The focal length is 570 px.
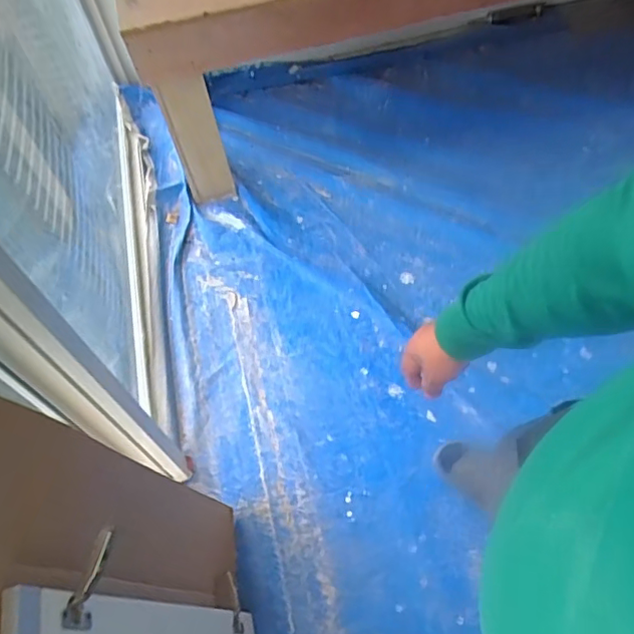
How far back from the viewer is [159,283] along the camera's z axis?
174.8cm

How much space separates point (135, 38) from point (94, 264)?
708 millimetres

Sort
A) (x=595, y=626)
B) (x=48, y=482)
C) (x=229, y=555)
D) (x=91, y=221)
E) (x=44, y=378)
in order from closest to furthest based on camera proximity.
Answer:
(x=595, y=626) → (x=48, y=482) → (x=44, y=378) → (x=229, y=555) → (x=91, y=221)

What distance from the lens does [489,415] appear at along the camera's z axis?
147.0 cm

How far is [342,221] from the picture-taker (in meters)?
1.829

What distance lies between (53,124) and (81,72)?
0.174 meters

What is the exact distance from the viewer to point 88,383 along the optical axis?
919 millimetres

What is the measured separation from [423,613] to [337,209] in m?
1.182

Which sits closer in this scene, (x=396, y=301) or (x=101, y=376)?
(x=101, y=376)

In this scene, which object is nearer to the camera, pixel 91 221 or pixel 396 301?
pixel 396 301

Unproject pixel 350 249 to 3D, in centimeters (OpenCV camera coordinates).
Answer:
(10.1, -20.4, 173.3)

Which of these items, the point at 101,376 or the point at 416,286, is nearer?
the point at 101,376

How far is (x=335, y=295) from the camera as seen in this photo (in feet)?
5.365

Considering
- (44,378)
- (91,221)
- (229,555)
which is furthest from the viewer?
(91,221)

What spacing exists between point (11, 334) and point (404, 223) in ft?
4.025

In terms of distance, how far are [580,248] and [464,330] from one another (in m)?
0.150

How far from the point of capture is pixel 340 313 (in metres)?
1.614

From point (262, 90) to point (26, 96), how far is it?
90.1 cm

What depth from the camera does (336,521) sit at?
1.337m

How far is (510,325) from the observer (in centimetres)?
53.2

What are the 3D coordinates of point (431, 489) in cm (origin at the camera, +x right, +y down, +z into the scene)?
(26.9, 40.2, 134.3)

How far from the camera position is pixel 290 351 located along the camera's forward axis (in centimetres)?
156.7

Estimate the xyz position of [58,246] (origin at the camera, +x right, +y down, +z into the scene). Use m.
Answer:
(-0.797, -0.218, 1.772)
